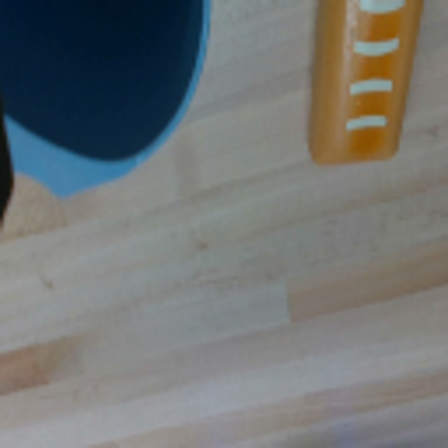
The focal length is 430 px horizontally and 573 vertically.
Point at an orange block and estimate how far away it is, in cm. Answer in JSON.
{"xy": [362, 71], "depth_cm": 21.2}
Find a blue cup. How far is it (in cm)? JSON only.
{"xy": [96, 78], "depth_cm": 15.5}
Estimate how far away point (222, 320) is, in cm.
32.8
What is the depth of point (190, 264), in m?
0.299
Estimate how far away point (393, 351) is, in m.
0.356
